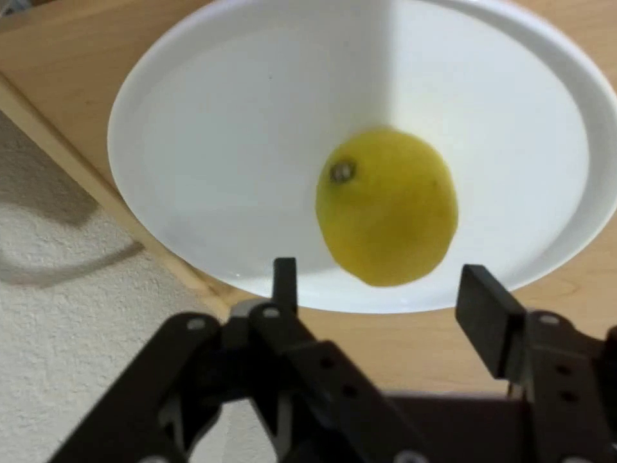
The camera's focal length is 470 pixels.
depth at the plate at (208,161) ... 25.8 cm
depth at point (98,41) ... 21.6 cm
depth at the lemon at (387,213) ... 20.3 cm
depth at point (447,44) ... 17.8 cm
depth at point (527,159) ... 21.4 cm
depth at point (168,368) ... 9.7 cm
